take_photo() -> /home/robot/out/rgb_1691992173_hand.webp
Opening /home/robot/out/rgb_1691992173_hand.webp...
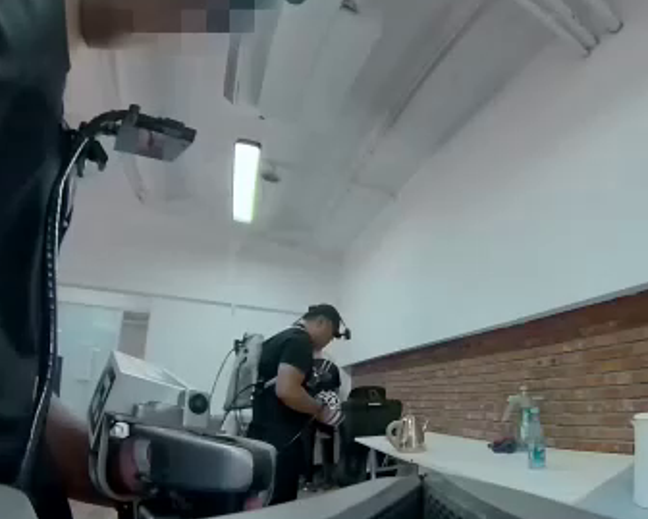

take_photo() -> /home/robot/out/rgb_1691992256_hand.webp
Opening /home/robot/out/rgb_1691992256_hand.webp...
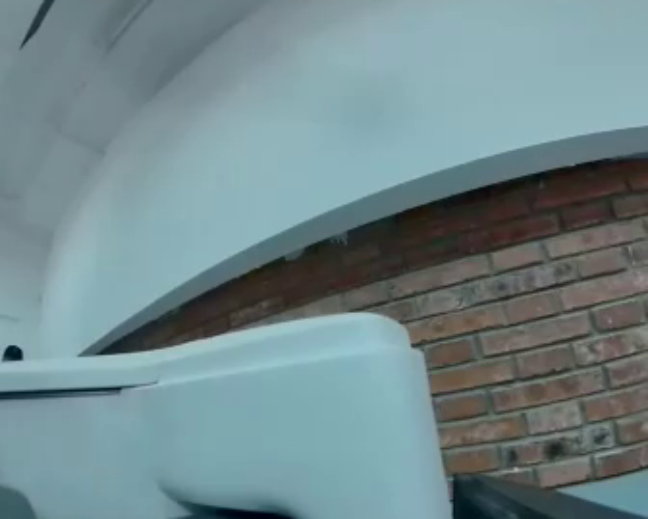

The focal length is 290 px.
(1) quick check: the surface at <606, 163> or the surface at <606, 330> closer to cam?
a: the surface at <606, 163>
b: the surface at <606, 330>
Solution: b
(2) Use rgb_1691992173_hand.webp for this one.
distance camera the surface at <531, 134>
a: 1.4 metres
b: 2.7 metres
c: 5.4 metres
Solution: a
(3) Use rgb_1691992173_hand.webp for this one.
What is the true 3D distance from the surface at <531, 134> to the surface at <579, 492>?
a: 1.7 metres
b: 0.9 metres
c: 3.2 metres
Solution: a
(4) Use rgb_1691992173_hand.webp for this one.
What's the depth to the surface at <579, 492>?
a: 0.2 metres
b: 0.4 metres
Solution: b
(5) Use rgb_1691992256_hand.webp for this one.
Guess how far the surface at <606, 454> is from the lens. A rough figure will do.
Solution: 0.3 metres.
